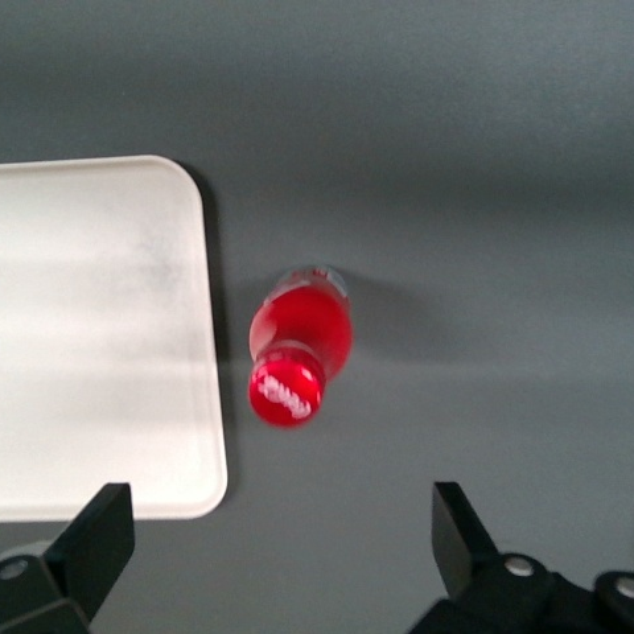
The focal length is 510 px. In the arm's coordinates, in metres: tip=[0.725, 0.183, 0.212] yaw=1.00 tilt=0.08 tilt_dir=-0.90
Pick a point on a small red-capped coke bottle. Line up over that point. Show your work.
Small red-capped coke bottle: pixel (297, 370)
Spot straight below the gripper: (303, 333)
Offset right in the image ≈ 0.005 m
Offset up in the image ≈ 0.028 m (measured parallel to the ground, though from here the point appears below the landing spot)
Image right, in the arm's axes = (cos(yaw), sin(yaw)) = (cos(1.00), sin(1.00)) = (0.540, 0.841)
Image up, in the arm's axes = (-sin(yaw), cos(yaw)) = (-0.841, 0.540)
Move = offset right × image right + offset up × image up = 0.005 × (0.540, 0.841) + 0.028 × (-0.841, 0.540) = (-0.021, 0.019) m
New position = tip + move = (0.725, 0.183) + (-0.021, 0.019) = (0.704, 0.202) m
Distance to move = √((-0.021)² + 0.019²) = 0.028 m
Lined up already (within 0.02 m)? 0.028 ≥ 0.02, so no
